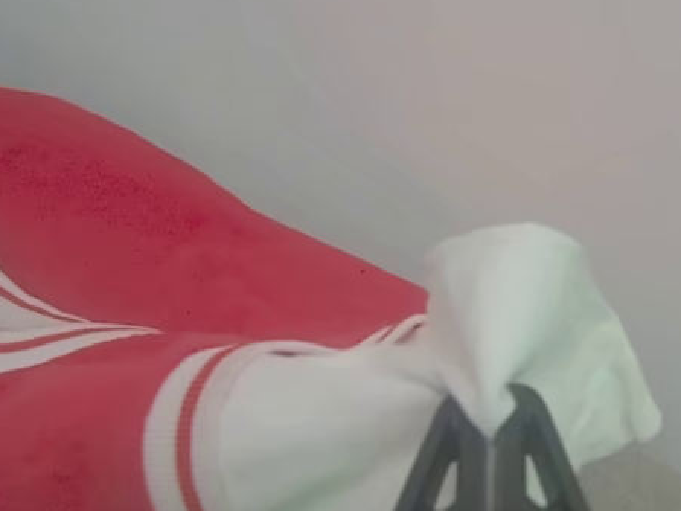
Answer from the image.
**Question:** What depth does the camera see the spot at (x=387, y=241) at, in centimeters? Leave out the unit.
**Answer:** 54

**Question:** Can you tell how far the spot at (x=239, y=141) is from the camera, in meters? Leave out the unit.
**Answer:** 0.57

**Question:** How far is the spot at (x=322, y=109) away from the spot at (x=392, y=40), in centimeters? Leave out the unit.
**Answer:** 8

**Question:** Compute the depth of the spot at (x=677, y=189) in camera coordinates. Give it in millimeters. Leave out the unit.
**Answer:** 417

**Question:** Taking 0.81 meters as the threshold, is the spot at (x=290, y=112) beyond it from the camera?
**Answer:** no

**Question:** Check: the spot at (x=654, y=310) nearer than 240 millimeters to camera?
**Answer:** no

